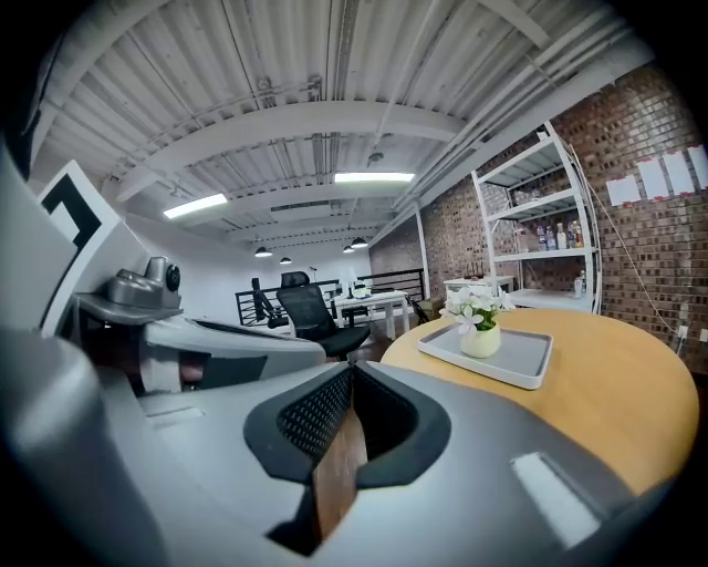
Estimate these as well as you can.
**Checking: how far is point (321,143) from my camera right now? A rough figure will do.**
202 cm

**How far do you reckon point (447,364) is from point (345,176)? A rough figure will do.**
243 cm

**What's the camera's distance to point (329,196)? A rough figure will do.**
325 cm

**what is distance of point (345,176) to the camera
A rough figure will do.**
211 cm

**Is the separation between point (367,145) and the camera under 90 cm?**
no

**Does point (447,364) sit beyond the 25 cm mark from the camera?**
yes

